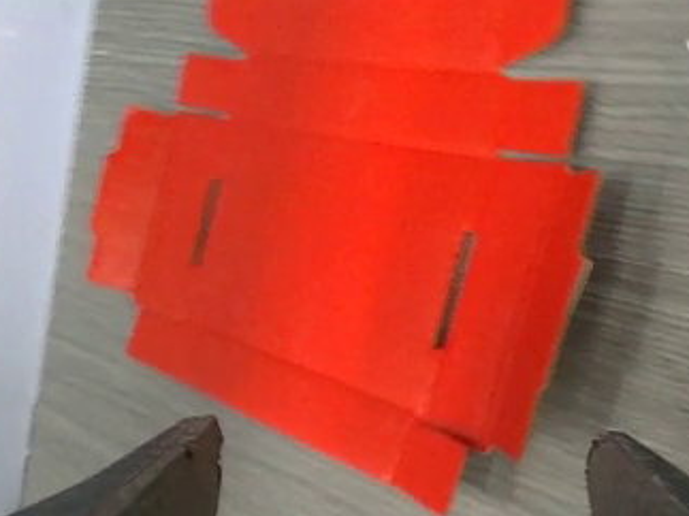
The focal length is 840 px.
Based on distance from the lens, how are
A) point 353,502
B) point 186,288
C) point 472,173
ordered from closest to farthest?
point 472,173 < point 353,502 < point 186,288

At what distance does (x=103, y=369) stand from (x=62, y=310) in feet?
0.145

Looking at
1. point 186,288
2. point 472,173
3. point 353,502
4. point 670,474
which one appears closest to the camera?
point 670,474

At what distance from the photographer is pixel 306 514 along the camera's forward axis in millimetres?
279

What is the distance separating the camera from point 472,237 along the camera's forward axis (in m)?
0.240

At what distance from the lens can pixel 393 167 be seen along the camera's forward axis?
0.264 m

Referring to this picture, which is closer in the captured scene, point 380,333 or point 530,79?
point 530,79

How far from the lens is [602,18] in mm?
219

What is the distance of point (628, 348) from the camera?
204 mm

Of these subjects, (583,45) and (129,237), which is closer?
(583,45)

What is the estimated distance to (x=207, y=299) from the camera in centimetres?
31.6

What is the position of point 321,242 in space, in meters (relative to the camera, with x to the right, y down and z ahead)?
(-0.007, -0.005, 0.282)

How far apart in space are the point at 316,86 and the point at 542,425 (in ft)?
0.460

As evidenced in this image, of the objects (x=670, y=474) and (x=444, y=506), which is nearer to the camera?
(x=670, y=474)

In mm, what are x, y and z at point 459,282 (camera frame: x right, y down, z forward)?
(34, 7, 242)

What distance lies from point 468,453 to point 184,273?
0.144 m

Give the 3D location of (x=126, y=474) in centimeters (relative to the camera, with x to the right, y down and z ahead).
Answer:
(-3.1, 3.1, 11.9)

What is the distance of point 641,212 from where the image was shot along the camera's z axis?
0.206 meters

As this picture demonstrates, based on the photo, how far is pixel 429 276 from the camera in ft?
0.814

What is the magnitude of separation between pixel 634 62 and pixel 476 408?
0.322ft

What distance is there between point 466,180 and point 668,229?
2.49 inches

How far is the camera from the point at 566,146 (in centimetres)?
22.1

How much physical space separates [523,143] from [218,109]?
0.140 meters
